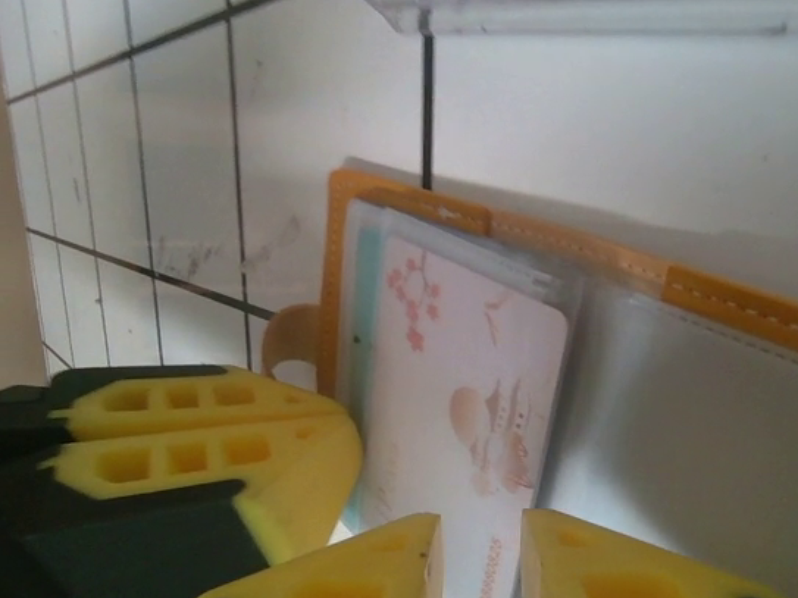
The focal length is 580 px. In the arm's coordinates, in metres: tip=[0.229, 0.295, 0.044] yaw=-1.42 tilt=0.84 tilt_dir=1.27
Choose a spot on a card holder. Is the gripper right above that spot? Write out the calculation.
Card holder: pixel (753, 431)
Spot straight below the gripper: (572, 493)
Error right in the picture ≈ 0.031 m
Error up in the picture ≈ 0.019 m
Picture right, in the arm's axes = (cos(yaw), sin(yaw)) = (cos(-1.42), sin(-1.42)) = (0.150, -0.989)
Picture up, in the arm's axes = (-sin(yaw), cos(yaw)) = (0.989, 0.150)
Move = error right × picture right + error up × picture up = 0.031 × (0.150, -0.989) + 0.019 × (0.989, 0.150) = (0.023, -0.028) m
Target = tip + move = (0.229, 0.295) + (0.023, -0.028) = (0.252, 0.267) m
Length of the move = √(0.023² + (-0.028)²) = 0.036 m
Lined up (within 0.02 m)? 0.036 ≥ 0.02, so no
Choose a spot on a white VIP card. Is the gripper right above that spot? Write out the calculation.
White VIP card: pixel (468, 350)
Spot straight below the gripper: (572, 493)
Error right in the picture ≈ -0.021 m
Error up in the picture ≈ 0.026 m
Picture right, in the arm's axes = (cos(yaw), sin(yaw)) = (cos(-1.42), sin(-1.42)) = (0.150, -0.989)
Picture up, in the arm's axes = (-sin(yaw), cos(yaw)) = (0.989, 0.150)
Move = error right × picture right + error up × picture up = -0.021 × (0.150, -0.989) + 0.026 × (0.989, 0.150) = (0.023, 0.025) m
Target = tip + move = (0.229, 0.295) + (0.023, 0.025) = (0.252, 0.320) m
Length of the move = √(0.023² + 0.025²) = 0.034 m
Lined up (within 0.02 m)? 0.034 ≥ 0.02, so no
